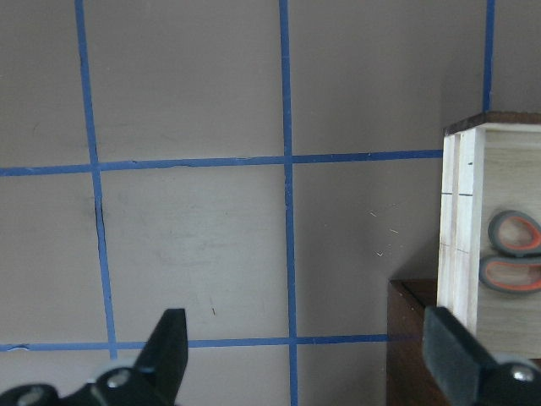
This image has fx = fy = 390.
(1) Is pixel (166, 172) at a shallower depth than the dark wood box seen at (414, 339)?
1: Yes 2: No
Solution: 2
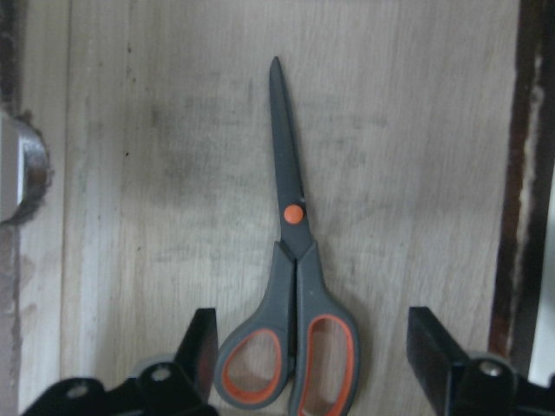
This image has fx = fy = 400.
(2) Is the scissors seen at (294, 251) at a shallower depth than pixel (489, 373)?
1: No 2: Yes
Solution: 1
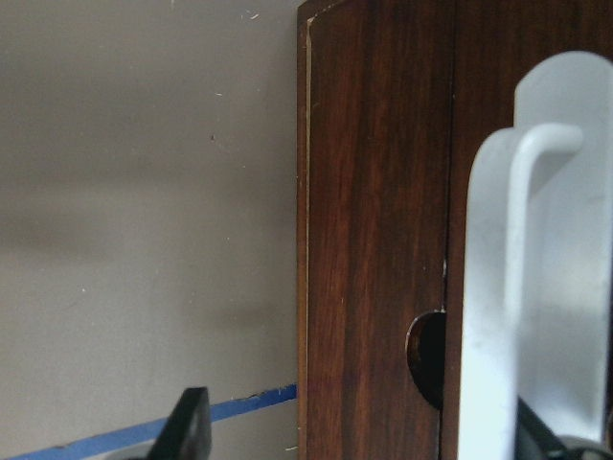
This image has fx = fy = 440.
(3) Is pixel (437, 360) at a shallower depth than the handle seen at (517, 287)?
1: Yes 2: No
Solution: 2
